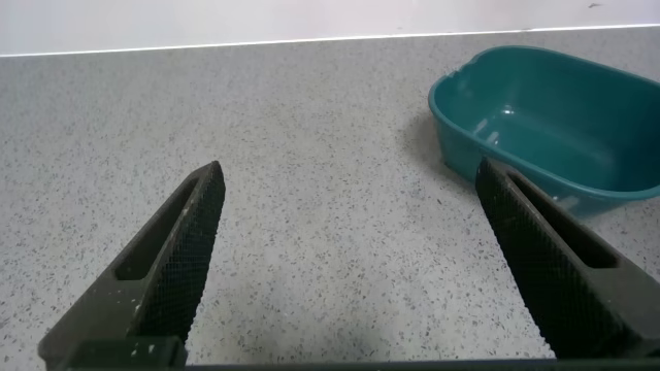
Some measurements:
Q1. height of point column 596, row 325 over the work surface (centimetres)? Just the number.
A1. 18.4

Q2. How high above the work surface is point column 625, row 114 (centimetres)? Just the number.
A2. 4.9

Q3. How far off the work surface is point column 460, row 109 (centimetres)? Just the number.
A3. 3.1

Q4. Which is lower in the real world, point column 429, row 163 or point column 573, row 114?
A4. point column 429, row 163

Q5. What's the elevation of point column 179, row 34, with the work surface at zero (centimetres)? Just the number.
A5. 2.2

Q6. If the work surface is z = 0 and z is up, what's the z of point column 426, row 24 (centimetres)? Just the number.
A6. 2.1

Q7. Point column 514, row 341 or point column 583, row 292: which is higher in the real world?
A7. point column 583, row 292

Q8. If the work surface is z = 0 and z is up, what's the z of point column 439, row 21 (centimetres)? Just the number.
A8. 2.5

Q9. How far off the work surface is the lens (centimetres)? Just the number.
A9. 25.3

